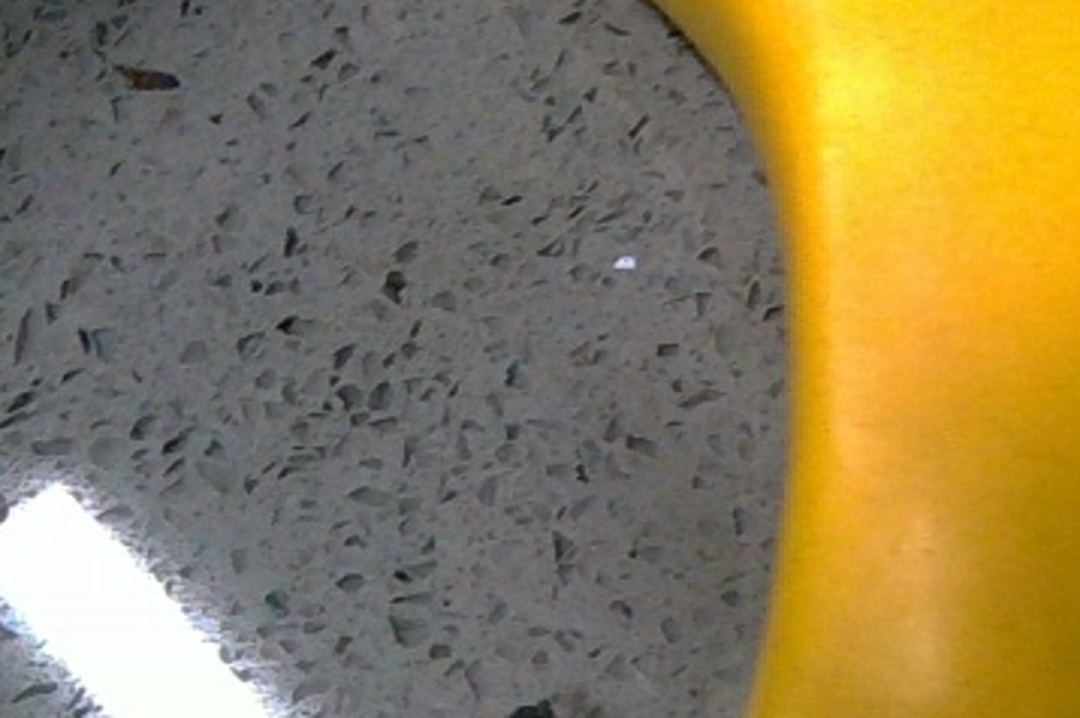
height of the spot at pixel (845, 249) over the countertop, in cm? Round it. Measured up from the countertop, the spot at pixel (845, 249) is at 4 centimeters.
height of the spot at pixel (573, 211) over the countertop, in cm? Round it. Measured up from the countertop, the spot at pixel (573, 211) is at 0 centimeters.
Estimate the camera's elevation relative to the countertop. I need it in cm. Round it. The camera is 11 centimeters above the countertop.
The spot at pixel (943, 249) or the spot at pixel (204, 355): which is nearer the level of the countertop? Of the spot at pixel (943, 249) and the spot at pixel (204, 355), the spot at pixel (204, 355) is lower.
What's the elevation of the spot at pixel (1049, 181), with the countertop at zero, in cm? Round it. Measured up from the countertop, the spot at pixel (1049, 181) is at 4 centimeters.
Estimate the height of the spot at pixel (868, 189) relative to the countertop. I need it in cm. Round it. The spot at pixel (868, 189) is 4 centimeters above the countertop.
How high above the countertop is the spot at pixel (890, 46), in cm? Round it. Measured up from the countertop, the spot at pixel (890, 46) is at 4 centimeters.
